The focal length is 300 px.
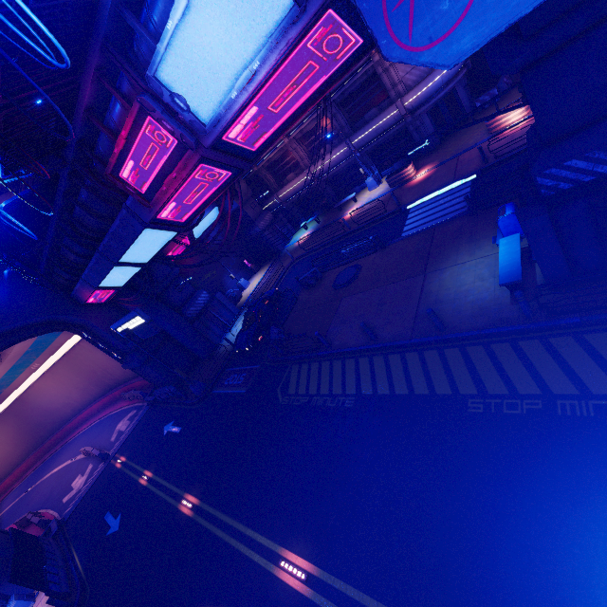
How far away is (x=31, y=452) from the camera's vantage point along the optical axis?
41.2 metres

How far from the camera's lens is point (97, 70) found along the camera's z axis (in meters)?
7.45

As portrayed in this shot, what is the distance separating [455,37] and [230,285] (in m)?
29.7

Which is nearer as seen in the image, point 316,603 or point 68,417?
point 316,603

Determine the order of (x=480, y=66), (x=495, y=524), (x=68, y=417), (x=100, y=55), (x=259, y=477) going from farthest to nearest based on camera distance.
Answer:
(x=68, y=417), (x=480, y=66), (x=259, y=477), (x=100, y=55), (x=495, y=524)

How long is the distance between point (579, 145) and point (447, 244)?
24.1ft

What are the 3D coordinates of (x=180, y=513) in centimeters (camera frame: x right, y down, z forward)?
(-564, 965, 1394)

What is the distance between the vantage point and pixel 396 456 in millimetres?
9117

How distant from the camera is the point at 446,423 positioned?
884cm

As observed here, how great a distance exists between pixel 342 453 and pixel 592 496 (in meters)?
6.37

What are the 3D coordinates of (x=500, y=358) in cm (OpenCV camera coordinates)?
(591, 167, 911)

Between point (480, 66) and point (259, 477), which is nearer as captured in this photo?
point (259, 477)

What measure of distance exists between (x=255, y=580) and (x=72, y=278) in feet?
65.8

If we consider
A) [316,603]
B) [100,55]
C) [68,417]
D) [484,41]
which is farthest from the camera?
[68,417]

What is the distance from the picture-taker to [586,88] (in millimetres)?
6594

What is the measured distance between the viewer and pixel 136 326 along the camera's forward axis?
54.9 feet

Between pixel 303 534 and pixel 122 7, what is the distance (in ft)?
46.2

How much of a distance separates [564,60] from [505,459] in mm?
8973

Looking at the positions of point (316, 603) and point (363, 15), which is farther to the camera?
point (316, 603)

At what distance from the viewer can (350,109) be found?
2511cm

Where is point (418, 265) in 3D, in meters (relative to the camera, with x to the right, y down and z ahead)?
(5.62, -1.87, 14.81)

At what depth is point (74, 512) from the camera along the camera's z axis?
21875mm

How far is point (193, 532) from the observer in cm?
1253
